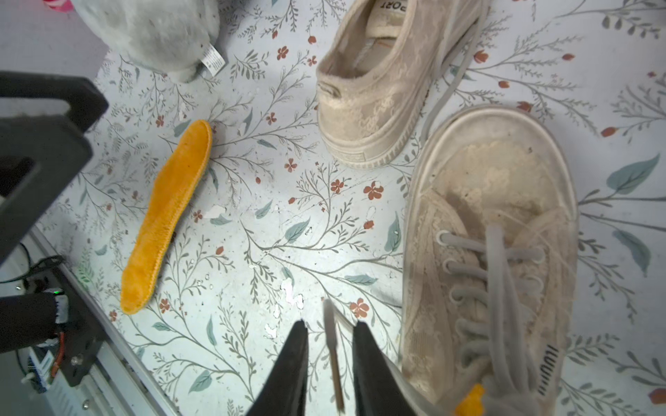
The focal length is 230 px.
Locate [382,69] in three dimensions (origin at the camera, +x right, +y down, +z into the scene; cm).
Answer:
(3.3, -7.9, 14.6)

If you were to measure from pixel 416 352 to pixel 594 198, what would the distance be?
158 millimetres

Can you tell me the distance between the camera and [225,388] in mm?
229

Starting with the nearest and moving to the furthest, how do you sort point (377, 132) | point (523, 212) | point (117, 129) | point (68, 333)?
point (523, 212)
point (377, 132)
point (68, 333)
point (117, 129)

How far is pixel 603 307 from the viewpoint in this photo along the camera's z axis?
148mm

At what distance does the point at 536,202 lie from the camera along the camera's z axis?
133 mm

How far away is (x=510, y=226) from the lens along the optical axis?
13.5 cm

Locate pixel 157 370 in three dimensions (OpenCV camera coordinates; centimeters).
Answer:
(-19.5, 17.6, 26.2)

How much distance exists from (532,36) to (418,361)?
0.247m

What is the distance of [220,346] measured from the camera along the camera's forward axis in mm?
240

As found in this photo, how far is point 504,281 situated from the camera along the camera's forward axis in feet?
0.364

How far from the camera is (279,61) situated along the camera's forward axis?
0.923 ft

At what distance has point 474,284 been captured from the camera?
0.408ft

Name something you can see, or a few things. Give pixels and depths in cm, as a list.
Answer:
- orange insole (472, 399): 10.3 cm

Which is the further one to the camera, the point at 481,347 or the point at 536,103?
the point at 536,103

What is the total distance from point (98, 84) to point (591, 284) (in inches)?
27.61

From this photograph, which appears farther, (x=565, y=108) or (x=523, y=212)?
(x=565, y=108)

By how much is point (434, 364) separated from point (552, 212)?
10.1cm
